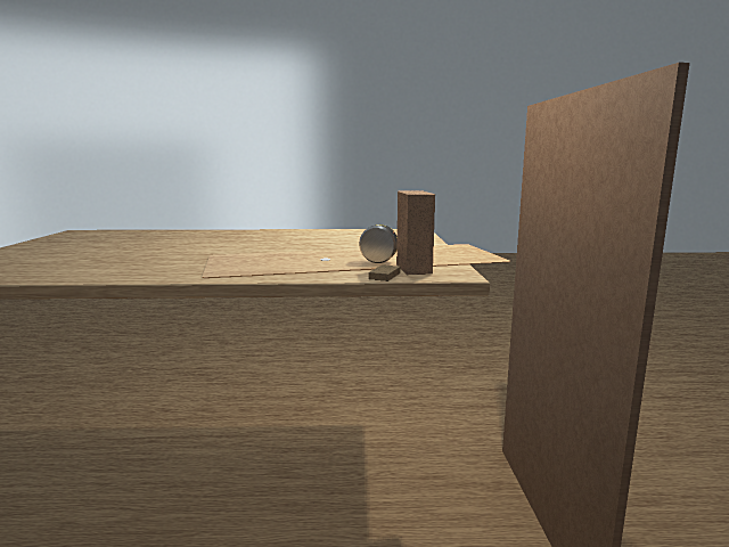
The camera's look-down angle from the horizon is 13°.
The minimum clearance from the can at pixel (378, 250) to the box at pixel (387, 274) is 62 mm.
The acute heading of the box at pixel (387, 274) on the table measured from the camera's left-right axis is 67°.
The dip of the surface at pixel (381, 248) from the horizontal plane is 90°.
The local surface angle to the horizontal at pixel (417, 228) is 90°.
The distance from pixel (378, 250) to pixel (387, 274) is 151 mm.
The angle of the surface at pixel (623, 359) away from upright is 0°.
